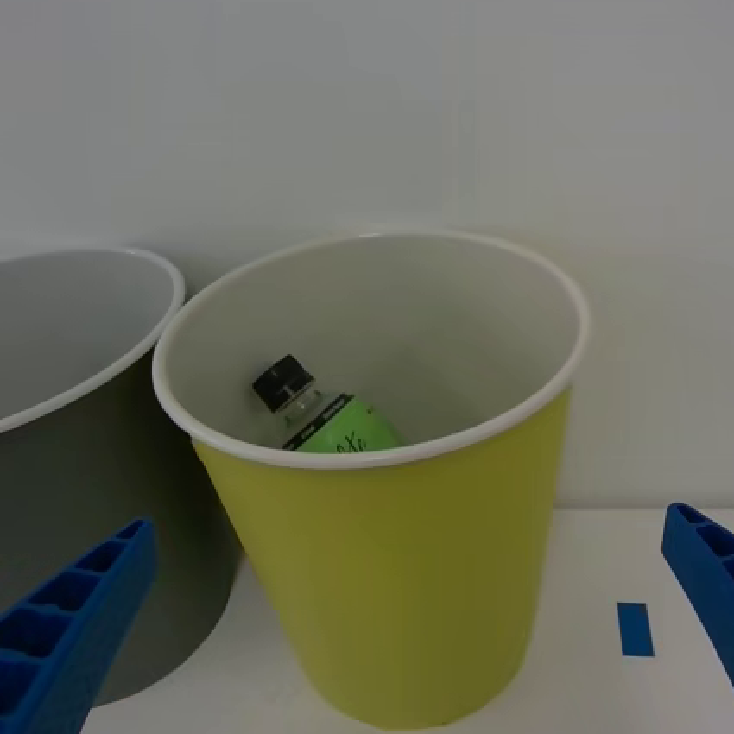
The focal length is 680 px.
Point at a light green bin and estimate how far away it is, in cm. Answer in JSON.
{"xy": [398, 472], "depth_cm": 25.1}
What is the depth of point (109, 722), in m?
0.394
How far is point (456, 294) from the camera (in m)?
0.401
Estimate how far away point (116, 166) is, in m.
0.411
